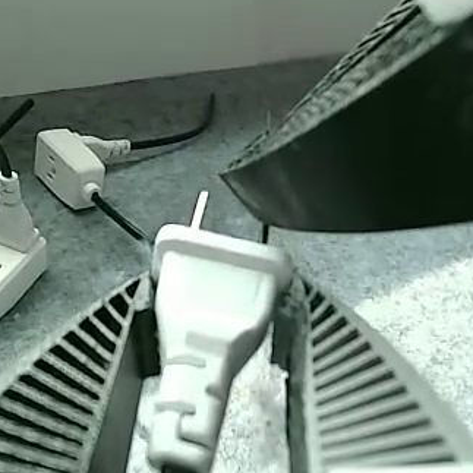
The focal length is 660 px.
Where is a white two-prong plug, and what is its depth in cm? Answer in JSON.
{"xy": [205, 331], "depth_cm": 11.5}
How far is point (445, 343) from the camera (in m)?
0.343
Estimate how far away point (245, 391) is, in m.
0.295
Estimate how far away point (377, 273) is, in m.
0.390
